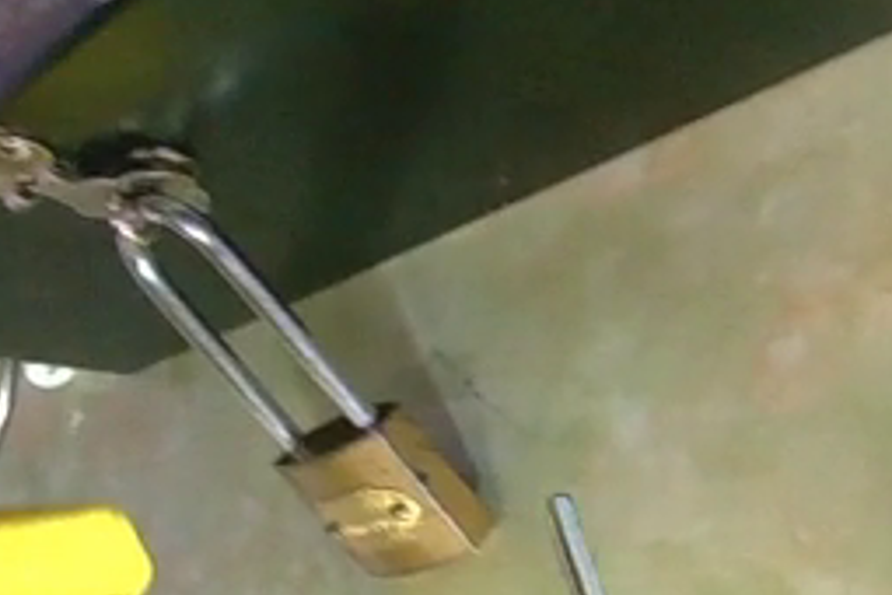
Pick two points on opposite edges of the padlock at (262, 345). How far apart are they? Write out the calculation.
Real size: about 7.4 cm
Edge pixels: (133, 194), (446, 562)
Size in pixels = sqrt((446 - 133)^2 + (562 - 194)^2) = 483 px
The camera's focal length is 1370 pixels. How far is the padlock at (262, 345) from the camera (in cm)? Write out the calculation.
Depth = focal length * real size / size in pixels = 1370 * 7.4 / 483 = 21.0 cm
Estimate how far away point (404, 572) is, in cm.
22.2
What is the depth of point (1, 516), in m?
0.229
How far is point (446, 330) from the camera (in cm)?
24.0
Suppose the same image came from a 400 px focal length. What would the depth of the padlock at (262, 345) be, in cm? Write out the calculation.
Depth = focal length * real size / size in pixels = 400 * 7.4 / 483 = 6.1 cm
